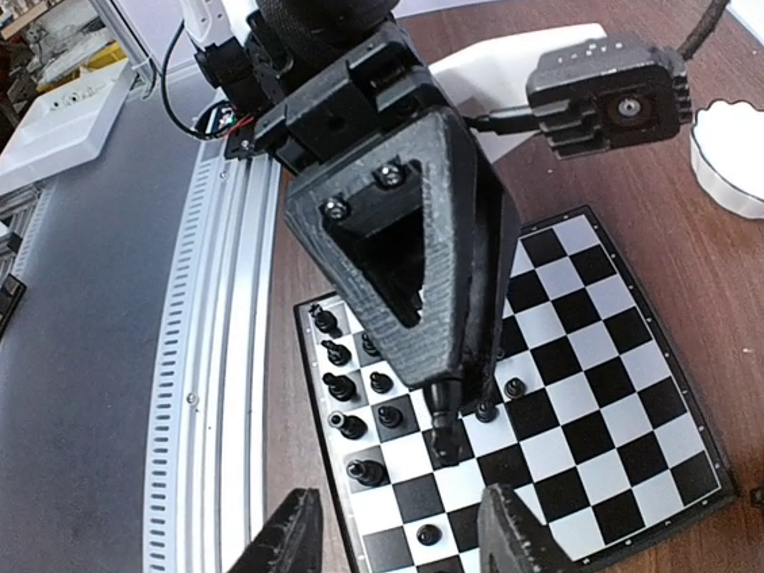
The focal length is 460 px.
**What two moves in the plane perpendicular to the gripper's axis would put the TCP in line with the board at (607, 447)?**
14.9 cm right / 14.4 cm down.

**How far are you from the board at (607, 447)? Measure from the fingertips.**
25.3 cm.

